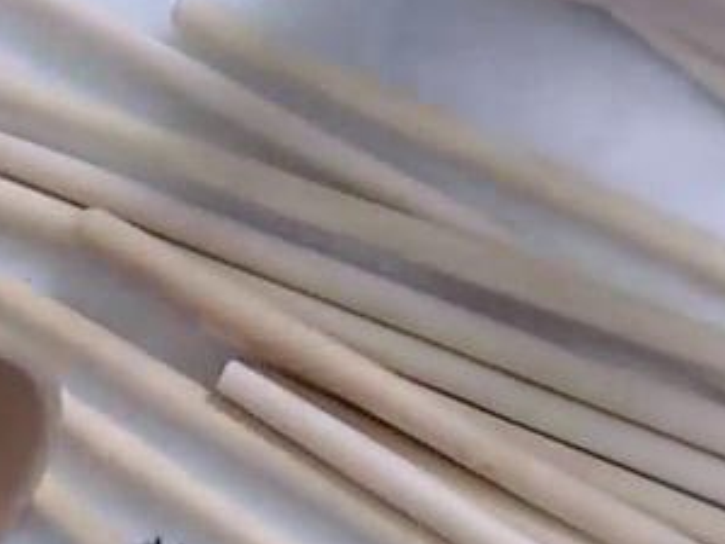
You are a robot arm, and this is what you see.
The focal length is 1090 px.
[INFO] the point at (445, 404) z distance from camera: 14 cm.
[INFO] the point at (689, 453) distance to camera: 14 cm.
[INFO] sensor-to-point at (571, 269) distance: 15 cm.
